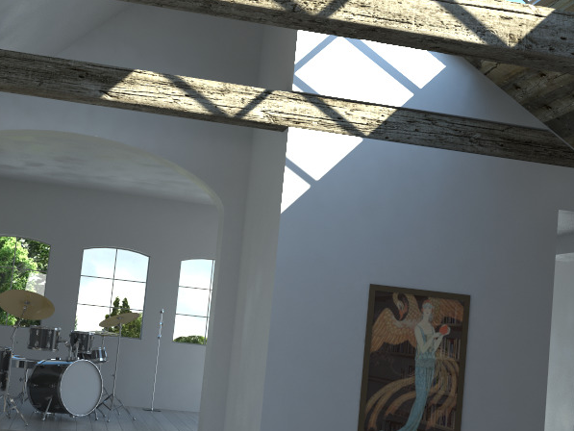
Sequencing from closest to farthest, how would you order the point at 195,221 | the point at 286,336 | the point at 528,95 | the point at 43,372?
the point at 286,336, the point at 528,95, the point at 43,372, the point at 195,221

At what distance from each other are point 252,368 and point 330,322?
2.28ft

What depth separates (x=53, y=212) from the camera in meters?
11.6

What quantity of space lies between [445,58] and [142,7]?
2511mm

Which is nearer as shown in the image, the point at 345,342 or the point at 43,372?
the point at 345,342

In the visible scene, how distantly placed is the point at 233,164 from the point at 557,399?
14.9 ft

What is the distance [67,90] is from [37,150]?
4028 mm

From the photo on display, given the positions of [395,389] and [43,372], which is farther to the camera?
[43,372]

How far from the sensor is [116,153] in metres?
9.11

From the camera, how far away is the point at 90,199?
11.8 metres

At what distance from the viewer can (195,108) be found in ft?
18.8

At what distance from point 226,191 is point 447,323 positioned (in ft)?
6.97

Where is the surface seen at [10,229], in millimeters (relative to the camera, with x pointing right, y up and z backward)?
(-3800, -188, -11472)

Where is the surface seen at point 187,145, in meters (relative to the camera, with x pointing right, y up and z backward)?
(-0.81, 0.57, -6.96)

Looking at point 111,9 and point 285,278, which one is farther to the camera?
point 111,9

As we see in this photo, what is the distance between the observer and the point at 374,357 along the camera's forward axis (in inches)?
229

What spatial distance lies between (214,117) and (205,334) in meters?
6.71

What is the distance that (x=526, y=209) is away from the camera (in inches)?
245

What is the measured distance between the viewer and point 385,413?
5.79 meters

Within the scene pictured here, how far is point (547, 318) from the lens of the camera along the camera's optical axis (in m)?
6.17

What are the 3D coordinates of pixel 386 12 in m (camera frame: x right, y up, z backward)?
(0.45, 0.92, -3.97)

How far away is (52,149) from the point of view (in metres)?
9.21

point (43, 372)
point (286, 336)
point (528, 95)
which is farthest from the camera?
point (43, 372)
